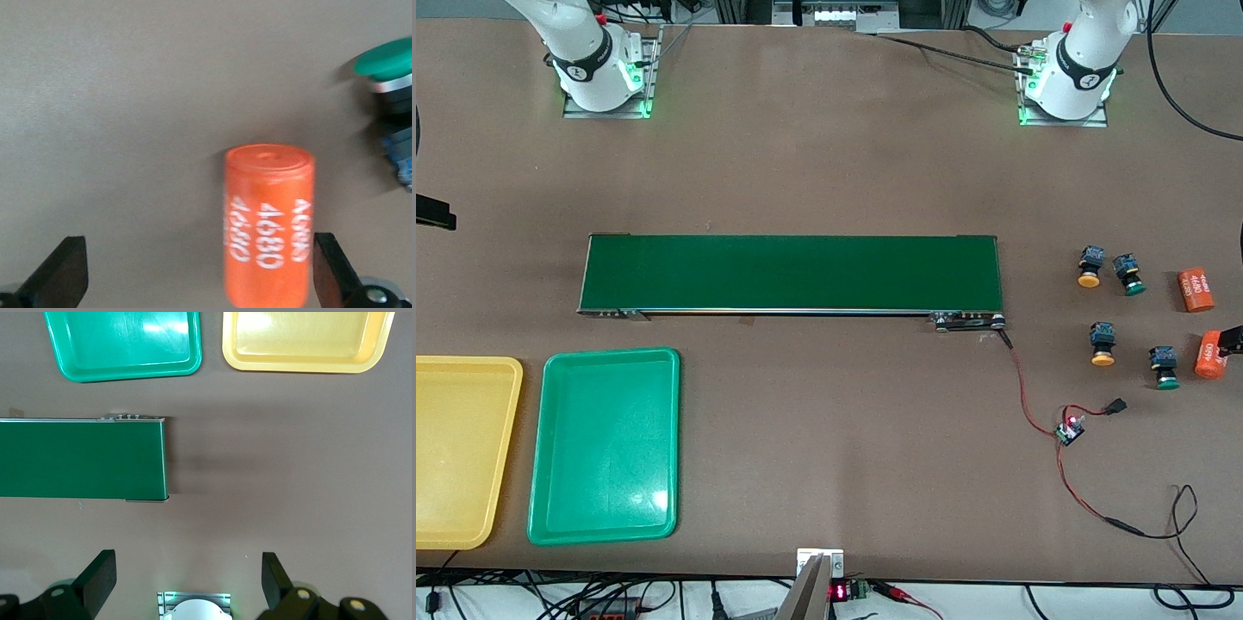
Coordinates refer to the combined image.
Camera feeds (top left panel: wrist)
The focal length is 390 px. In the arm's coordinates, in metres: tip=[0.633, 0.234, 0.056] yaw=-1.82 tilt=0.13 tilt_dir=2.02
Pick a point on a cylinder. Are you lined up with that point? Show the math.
Cylinder: at (269, 243)
Going straight down, the gripper lands at: (220, 183)
Gap right in the image ≈ 0.028 m
Gap up in the image ≈ -0.014 m
Image right, in the arm's axes = (cos(yaw), sin(yaw)) = (cos(-1.82), sin(-1.82)) = (-0.247, -0.969)
Image up, in the arm's axes = (-sin(yaw), cos(yaw)) = (0.969, -0.247)
Move = gap right × image right + gap up × image up = 0.028 × (-0.247, -0.969) + (-0.014) × (0.969, -0.247) = (-0.020, -0.024) m
Target = tip + move = (0.633, 0.234) + (-0.020, -0.024) = (0.613, 0.210) m
Length of the move = √((-0.020)² + (-0.024)²) = 0.031 m
Lined up (within 0.02 m)? 0.031 ≥ 0.02, so no
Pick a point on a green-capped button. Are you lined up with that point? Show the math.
Green-capped button: at (411, 116)
Going straight down, the gripper lands at: (220, 183)
Gap right in the image ≈ 0.101 m
Gap up in the image ≈ 0.045 m
Image right, in the arm's axes = (cos(yaw), sin(yaw)) = (cos(-1.82), sin(-1.82)) = (-0.247, -0.969)
Image up, in the arm's axes = (-sin(yaw), cos(yaw)) = (0.969, -0.247)
Move = gap right × image right + gap up × image up = 0.101 × (-0.247, -0.969) + 0.045 × (0.969, -0.247) = (0.019, -0.109) m
Target = tip + move = (0.633, 0.234) + (0.019, -0.109) = (0.652, 0.125) m
Length of the move = √(0.019² + (-0.109)²) = 0.111 m
Lined up (within 0.02 m)? 0.111 ≥ 0.02, so no
